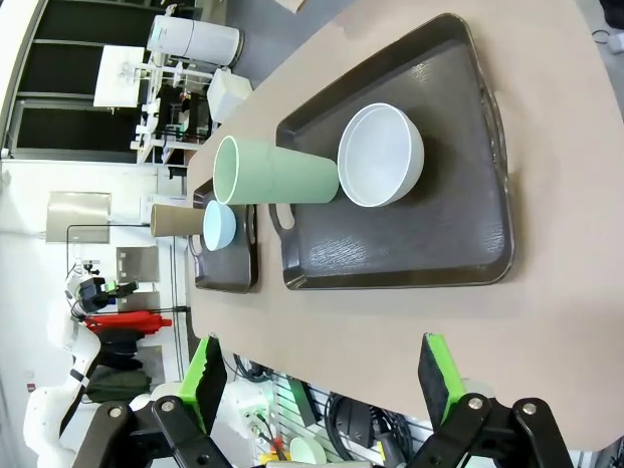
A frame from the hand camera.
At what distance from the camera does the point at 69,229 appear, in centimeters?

The point at 69,229 sits 339.7 centimeters from the camera.

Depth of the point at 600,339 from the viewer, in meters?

The camera sees the point at 600,339 at a depth of 0.228 meters.

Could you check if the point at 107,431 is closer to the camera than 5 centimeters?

no

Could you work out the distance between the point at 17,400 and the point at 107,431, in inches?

A straight line from the point at 17,400 to the point at 107,431 would be 186.4 inches long.

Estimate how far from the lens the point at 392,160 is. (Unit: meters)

The distance between the lens and the point at 392,160 is 0.417 meters.

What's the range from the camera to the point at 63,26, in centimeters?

The distance between the lens and the point at 63,26 is 334.6 centimeters.

